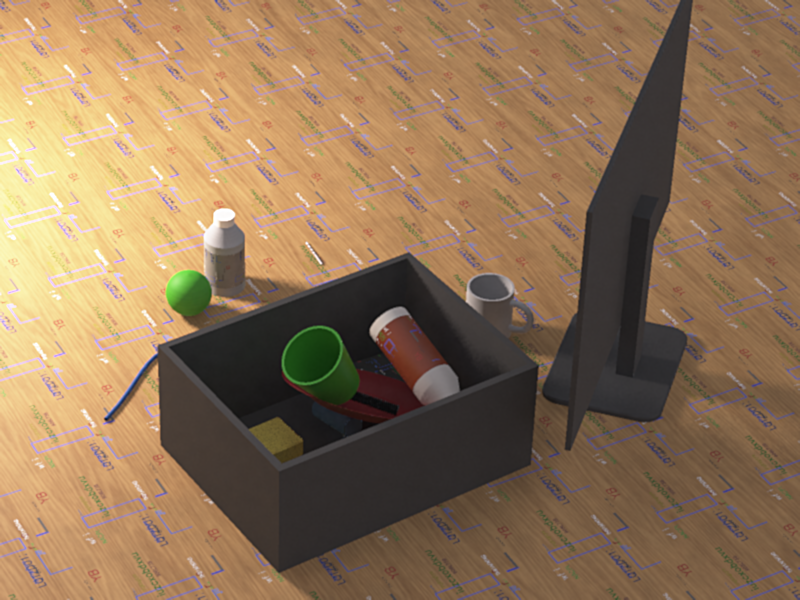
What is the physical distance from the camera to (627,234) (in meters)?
3.420

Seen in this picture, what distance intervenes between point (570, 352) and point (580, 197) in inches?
16.09

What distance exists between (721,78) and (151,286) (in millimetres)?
1095

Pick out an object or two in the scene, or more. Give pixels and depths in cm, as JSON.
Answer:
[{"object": "monitor", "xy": [619, 262], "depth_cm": 340.0}, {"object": "mug", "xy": [497, 302], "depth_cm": 359.3}]

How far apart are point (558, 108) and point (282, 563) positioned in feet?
3.918

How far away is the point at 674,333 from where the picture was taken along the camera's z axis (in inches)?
143.91

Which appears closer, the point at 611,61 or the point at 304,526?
the point at 304,526

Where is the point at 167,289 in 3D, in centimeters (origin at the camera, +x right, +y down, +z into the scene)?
(-33.3, -1.5, 364.2)

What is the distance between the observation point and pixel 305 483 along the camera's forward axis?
3178mm

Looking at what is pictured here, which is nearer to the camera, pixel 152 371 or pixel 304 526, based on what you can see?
pixel 304 526

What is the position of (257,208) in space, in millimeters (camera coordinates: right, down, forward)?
(-218, -140, 3893)

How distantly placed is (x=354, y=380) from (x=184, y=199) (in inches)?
27.83

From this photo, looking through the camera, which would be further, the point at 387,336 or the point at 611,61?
the point at 611,61

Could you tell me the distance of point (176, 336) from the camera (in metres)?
3.629

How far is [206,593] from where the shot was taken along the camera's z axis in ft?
10.514

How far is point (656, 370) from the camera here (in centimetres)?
358.5

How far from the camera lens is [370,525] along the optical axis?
3.295m

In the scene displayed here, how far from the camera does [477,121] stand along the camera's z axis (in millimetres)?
4111
